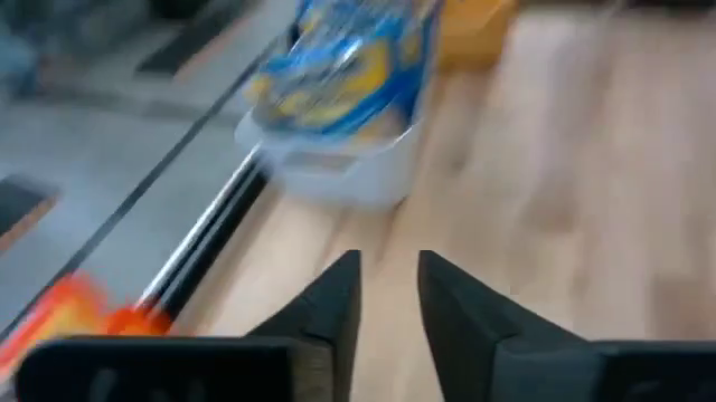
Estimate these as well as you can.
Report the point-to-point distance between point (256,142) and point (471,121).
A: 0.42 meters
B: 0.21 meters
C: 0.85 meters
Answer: B
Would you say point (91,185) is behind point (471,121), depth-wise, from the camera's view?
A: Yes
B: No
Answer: A
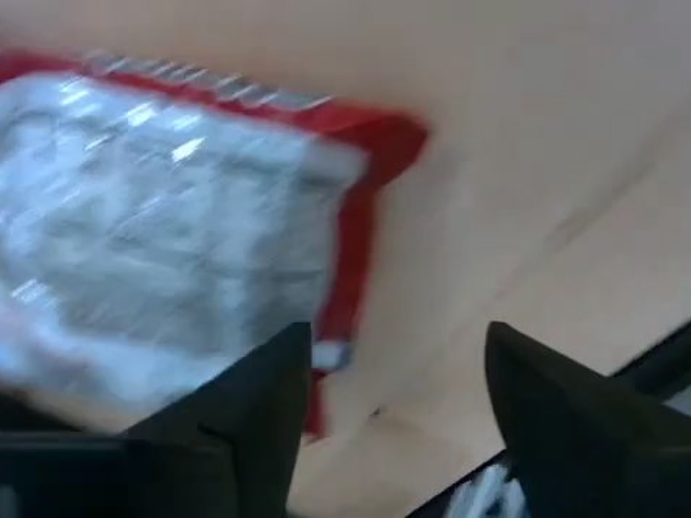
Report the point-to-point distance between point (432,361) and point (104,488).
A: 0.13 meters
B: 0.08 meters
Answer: A
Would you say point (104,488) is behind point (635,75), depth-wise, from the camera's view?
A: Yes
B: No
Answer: B
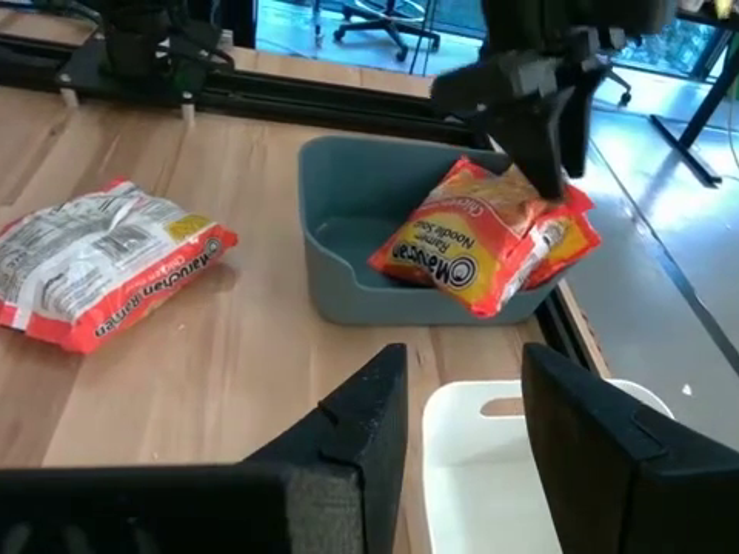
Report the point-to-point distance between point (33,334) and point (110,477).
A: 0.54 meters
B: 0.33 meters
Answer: B
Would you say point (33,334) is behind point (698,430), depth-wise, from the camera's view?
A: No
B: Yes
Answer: A
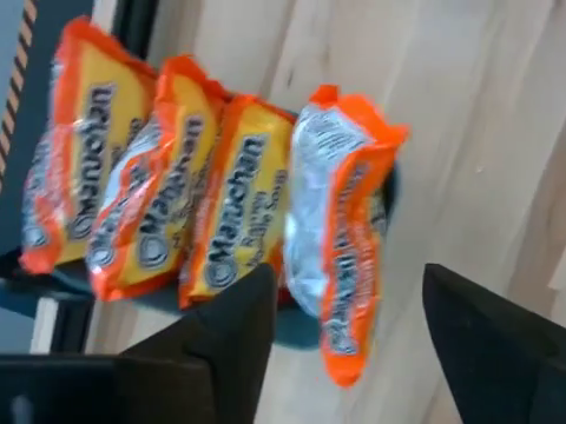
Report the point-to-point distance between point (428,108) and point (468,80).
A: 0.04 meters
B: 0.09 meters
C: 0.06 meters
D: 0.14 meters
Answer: A
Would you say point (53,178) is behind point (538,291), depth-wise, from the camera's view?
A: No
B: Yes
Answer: A
